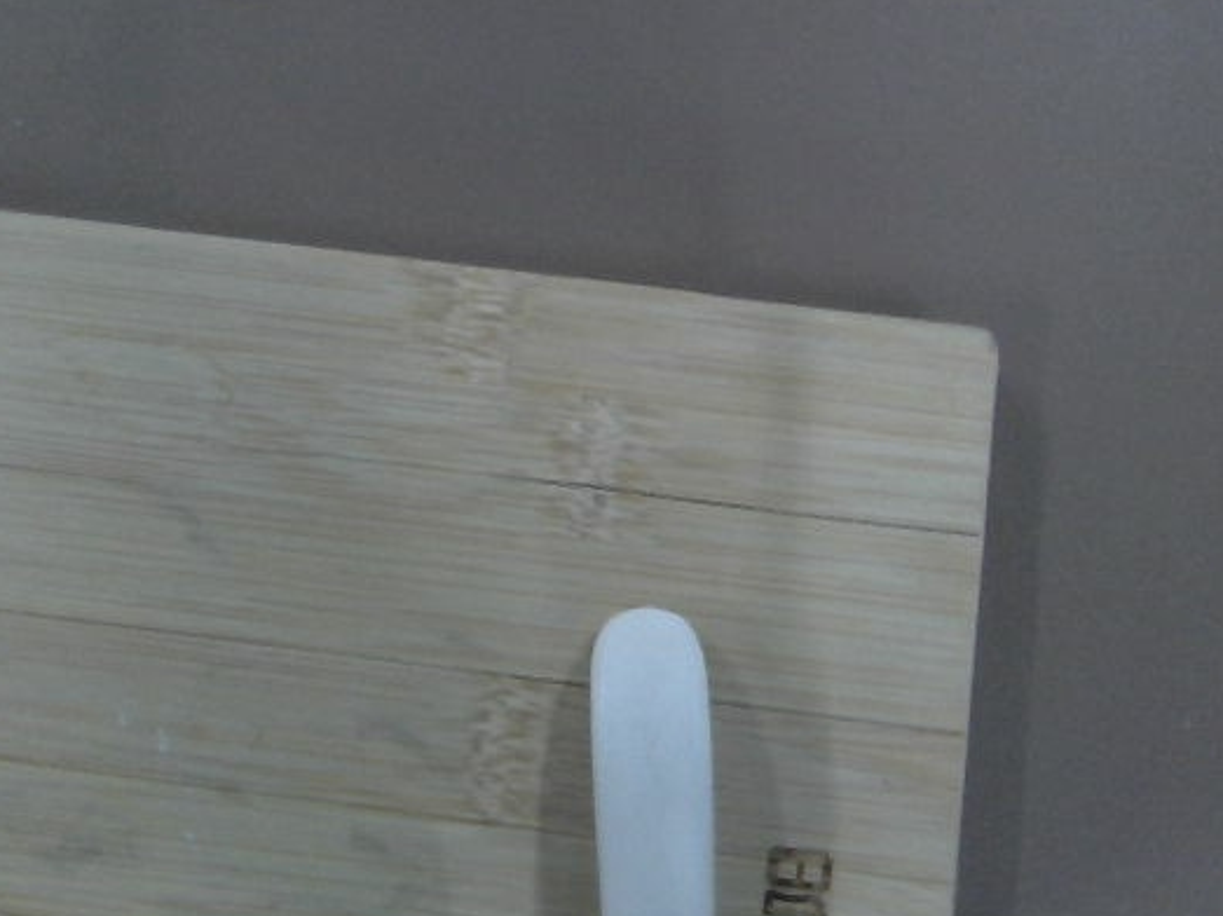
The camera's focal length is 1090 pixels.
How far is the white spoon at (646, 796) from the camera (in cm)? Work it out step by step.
Physical span ≈ 1.6 cm
Edges: (596, 798), (711, 794)
Apparent span = √((711 − 596)² + (798 − 794)²) = 115 px
Distance = focal length × physical span / apparent span = 1090 × 1.6 / 115 = 15.2 cm
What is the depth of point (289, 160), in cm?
19.5
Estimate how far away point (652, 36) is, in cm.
19.8
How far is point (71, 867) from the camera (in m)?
0.166
